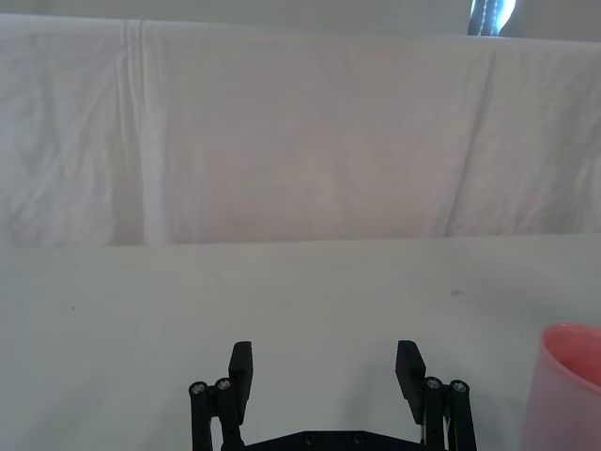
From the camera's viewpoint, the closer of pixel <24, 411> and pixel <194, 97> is pixel <24, 411>.
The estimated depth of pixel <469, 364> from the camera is 0.357 metres.
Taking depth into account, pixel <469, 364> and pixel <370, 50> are 0.413 metres apart.
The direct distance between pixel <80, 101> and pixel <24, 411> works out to 0.387 metres.
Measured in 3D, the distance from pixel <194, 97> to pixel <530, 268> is 0.530 metres.
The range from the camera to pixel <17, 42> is 0.462 metres.
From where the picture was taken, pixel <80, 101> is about 0.503 metres away.
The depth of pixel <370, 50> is 0.513 metres.
